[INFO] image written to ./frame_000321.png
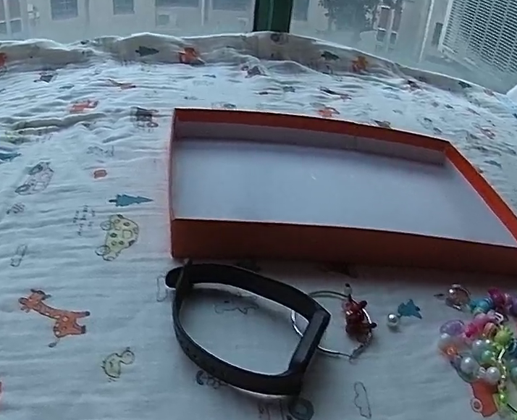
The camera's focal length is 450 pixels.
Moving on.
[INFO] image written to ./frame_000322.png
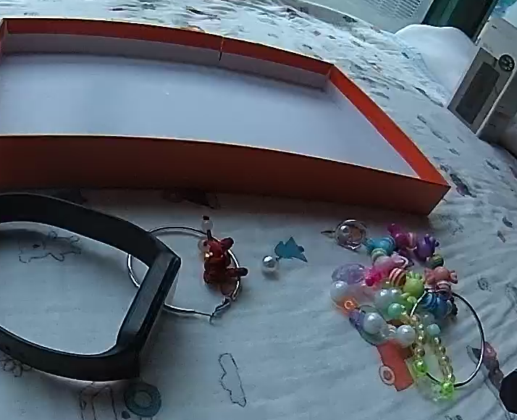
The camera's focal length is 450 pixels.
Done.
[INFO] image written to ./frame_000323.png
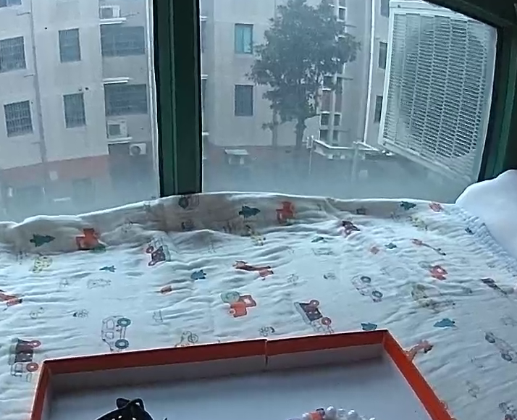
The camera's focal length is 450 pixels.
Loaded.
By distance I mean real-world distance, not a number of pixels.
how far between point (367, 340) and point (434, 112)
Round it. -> 52 centimeters.
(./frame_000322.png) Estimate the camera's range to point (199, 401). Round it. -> 14 centimeters.
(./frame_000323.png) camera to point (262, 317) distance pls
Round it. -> 44 centimeters.
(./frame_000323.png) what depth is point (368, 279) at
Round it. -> 53 centimeters.
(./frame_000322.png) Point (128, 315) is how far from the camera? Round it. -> 13 centimeters.
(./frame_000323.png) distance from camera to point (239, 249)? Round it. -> 56 centimeters.
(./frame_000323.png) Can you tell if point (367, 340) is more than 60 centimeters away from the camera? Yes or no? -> No.
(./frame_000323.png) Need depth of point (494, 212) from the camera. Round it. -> 69 centimeters.
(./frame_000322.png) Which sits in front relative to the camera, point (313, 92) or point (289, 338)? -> Point (289, 338).
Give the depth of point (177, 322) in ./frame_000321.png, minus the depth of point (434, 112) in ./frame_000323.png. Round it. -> -52 centimeters.
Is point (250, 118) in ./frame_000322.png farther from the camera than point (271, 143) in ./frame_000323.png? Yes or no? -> No.
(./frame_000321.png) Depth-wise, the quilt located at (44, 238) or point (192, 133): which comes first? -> The quilt located at (44, 238).
